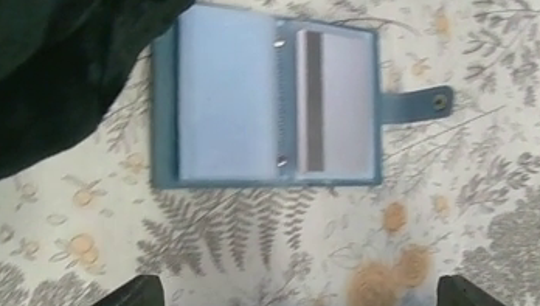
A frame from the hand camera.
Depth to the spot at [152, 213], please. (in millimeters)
About 368 millimeters
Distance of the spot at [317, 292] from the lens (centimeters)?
About 42.0 centimeters
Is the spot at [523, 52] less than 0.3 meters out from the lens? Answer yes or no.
No
